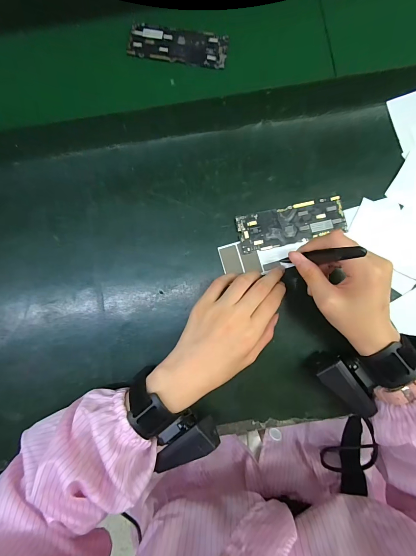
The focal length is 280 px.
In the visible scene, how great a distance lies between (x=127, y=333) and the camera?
32.3 centimetres

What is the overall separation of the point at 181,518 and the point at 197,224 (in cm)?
29.1

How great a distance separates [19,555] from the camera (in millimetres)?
227

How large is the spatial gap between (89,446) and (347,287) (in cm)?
28.1

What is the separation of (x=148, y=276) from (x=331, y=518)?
0.937ft

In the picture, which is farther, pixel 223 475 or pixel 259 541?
pixel 223 475

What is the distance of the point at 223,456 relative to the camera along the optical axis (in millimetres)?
391

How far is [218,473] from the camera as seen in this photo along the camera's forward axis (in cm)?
37.1

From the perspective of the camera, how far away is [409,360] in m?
0.248

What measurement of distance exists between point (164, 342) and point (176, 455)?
114 mm

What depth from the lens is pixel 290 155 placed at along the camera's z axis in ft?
1.074

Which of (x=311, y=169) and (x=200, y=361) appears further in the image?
(x=311, y=169)

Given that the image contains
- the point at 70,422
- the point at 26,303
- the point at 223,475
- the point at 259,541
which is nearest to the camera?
the point at 259,541

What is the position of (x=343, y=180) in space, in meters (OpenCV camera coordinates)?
(0.160, -0.115, 0.324)

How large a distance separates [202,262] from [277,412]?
19.4 centimetres

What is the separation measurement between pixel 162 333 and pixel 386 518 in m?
0.263

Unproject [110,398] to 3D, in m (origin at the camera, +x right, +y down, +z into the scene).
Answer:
(-0.099, 0.122, 0.281)

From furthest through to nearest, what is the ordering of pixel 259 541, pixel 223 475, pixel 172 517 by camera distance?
1. pixel 223 475
2. pixel 172 517
3. pixel 259 541

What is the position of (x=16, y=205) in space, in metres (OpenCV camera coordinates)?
(-0.232, -0.087, 0.337)

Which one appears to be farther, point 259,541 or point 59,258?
point 59,258

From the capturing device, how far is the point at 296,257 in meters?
0.271

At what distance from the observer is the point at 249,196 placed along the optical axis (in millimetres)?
327

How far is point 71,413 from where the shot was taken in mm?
271
